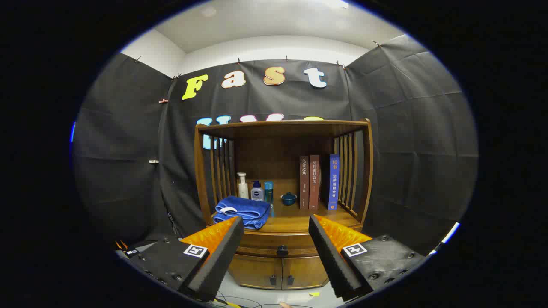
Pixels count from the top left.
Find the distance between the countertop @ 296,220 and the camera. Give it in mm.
roughly 472 millimeters
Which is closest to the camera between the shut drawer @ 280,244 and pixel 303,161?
the shut drawer @ 280,244
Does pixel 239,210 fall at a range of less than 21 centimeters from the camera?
no
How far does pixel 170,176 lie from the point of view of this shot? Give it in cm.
roughly 105 centimeters
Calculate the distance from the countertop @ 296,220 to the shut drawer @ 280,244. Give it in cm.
roughly 13 centimeters
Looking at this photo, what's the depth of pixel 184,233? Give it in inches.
roughly 40 inches
